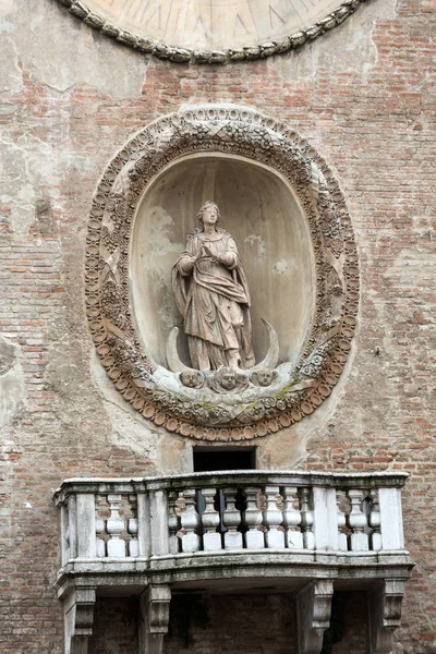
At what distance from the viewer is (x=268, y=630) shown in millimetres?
19656

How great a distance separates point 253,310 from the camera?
68.7 ft

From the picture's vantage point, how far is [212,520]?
18.5 meters

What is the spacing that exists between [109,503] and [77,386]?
63.1 inches

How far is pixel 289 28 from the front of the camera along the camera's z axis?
21172 millimetres

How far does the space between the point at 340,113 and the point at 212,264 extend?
224cm

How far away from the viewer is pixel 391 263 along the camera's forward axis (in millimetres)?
20734

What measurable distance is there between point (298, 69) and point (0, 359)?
184 inches

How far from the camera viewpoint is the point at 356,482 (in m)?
19.0

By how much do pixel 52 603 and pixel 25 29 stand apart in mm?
6163

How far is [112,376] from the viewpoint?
19.9 m

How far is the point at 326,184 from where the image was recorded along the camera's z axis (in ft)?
67.9

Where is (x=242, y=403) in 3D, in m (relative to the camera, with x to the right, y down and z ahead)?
(0.26, 0.81, 20.11)

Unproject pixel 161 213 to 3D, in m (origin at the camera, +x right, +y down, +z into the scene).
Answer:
(-0.62, -1.26, 21.03)

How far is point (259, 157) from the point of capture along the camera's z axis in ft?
68.0

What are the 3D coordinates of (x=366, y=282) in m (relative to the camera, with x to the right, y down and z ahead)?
(1.62, -0.48, 20.66)

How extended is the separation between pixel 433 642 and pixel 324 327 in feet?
11.5

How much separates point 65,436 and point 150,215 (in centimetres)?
282
